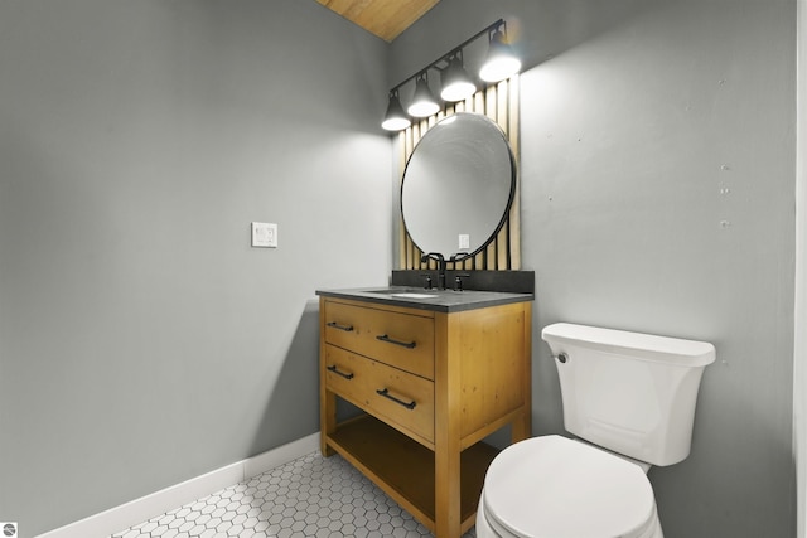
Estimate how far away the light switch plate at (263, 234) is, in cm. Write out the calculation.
Edges: (251, 234), (278, 235)
Real span ~ 13.0 cm
Apparent span = sqrt((278 - 251)**2 + (235 - 234)**2) = 27 px
Focal length ~ 330 px
Depth = focal length * real span / apparent span = 330 * 13.0 / 27 = 158.9 cm
